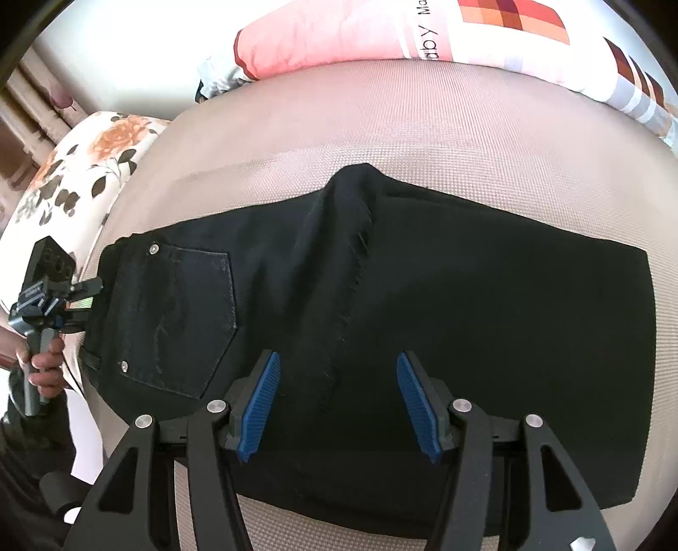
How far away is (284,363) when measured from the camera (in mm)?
157

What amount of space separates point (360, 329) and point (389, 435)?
6.5 centimetres

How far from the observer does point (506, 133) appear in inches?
7.41

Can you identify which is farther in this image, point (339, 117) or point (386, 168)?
point (339, 117)

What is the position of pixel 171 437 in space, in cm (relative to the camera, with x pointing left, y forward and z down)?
(5.4, 6.2, 4.8)

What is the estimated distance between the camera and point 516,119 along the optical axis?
0.630 feet

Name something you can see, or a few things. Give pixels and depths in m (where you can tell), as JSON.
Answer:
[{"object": "floral pillow", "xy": [85, 169]}, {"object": "beige mattress", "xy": [423, 126], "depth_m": 0.214}]

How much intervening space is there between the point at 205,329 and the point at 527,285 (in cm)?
22.6

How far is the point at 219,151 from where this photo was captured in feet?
0.95

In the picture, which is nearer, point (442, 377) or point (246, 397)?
point (246, 397)

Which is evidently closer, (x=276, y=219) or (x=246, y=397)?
(x=246, y=397)

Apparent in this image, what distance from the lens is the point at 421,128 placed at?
0.21 m

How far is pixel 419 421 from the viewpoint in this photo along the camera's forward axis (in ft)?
0.26

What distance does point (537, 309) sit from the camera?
0.13 meters

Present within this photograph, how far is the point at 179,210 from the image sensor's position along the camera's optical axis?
0.27 meters

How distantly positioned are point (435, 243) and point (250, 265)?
131 mm

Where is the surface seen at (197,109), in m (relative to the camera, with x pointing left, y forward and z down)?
(0.309, 0.414, -0.392)

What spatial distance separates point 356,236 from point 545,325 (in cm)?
13.8
